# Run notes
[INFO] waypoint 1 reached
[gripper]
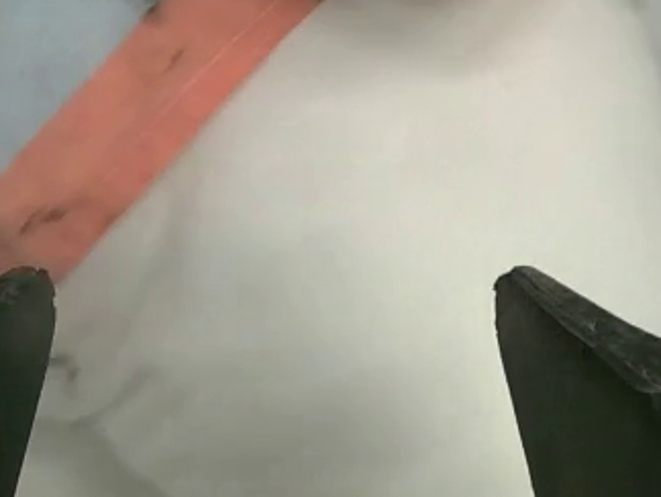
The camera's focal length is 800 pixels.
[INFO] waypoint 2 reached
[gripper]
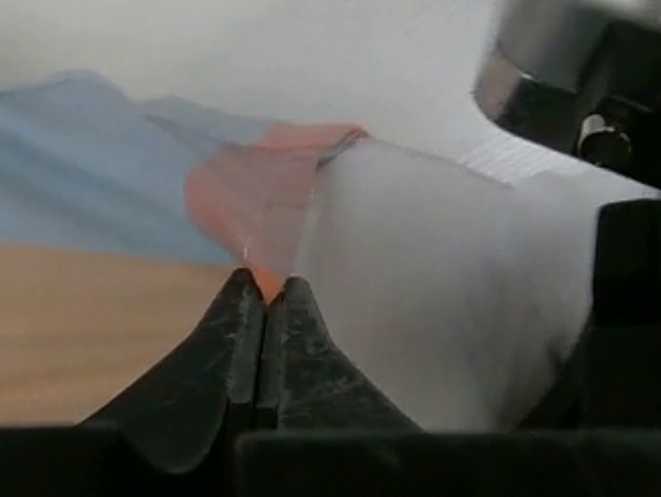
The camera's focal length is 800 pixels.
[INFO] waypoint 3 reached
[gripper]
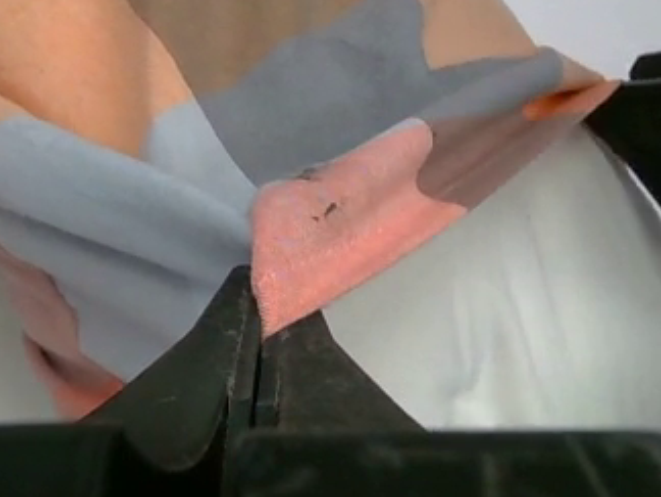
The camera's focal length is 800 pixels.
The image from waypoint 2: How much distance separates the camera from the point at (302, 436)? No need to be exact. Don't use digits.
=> four centimetres
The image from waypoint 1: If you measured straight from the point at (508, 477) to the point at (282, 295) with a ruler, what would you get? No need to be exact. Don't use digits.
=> ten centimetres
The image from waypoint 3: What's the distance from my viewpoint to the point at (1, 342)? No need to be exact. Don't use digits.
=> forty centimetres
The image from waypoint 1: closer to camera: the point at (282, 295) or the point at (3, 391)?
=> the point at (3, 391)
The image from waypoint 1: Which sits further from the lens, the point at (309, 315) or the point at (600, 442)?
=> the point at (309, 315)
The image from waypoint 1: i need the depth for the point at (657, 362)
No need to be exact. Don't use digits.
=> ten centimetres
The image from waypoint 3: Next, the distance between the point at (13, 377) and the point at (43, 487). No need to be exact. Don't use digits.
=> thirty-nine centimetres
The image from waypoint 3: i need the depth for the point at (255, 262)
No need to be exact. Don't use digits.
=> fourteen centimetres
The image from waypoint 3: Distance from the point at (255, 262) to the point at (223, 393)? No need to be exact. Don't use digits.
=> five centimetres
